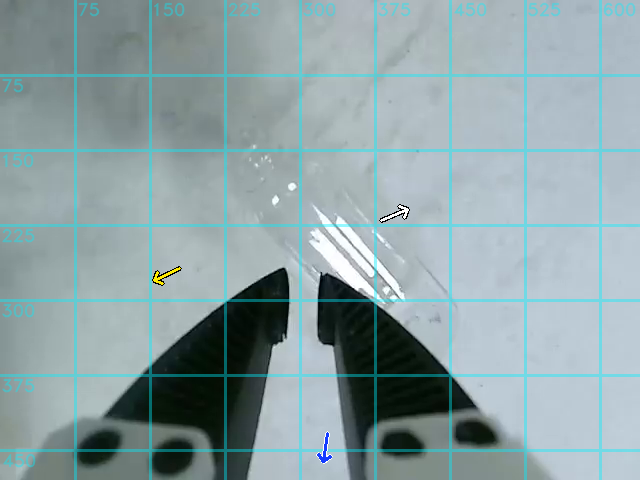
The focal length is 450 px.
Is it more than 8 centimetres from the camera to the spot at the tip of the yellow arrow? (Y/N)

Y

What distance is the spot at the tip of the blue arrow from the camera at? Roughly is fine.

22 centimetres

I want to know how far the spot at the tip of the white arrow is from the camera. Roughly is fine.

22 centimetres

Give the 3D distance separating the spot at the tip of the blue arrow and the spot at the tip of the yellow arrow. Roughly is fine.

12 centimetres

